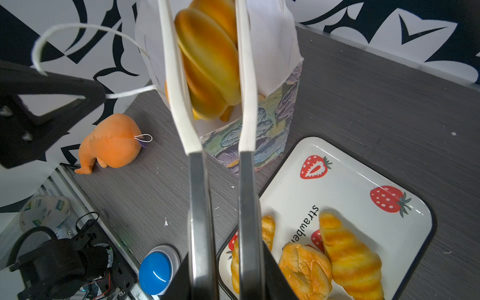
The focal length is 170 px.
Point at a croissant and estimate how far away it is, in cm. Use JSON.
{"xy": [355, 263], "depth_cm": 26.9}
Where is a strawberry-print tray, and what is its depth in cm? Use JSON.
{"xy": [320, 179], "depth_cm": 35.3}
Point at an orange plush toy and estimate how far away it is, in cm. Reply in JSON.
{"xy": [112, 146], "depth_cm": 39.1}
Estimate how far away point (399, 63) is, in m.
0.390
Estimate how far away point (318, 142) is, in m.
0.371
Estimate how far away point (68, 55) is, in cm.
41.5
